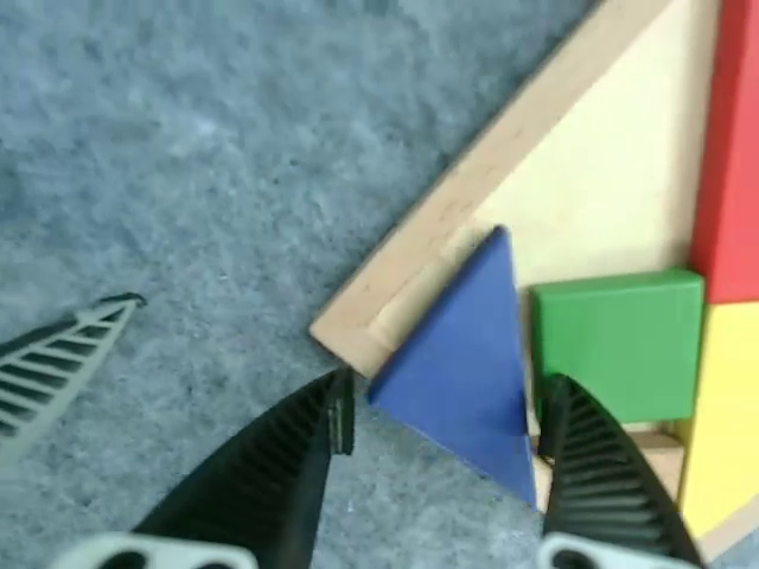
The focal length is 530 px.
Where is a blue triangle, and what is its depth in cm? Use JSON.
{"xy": [452, 384], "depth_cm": 11.7}
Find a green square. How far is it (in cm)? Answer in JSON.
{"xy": [623, 334], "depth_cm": 11.8}
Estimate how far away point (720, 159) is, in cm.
10.7
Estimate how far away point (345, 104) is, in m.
0.11
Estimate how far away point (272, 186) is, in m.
0.12
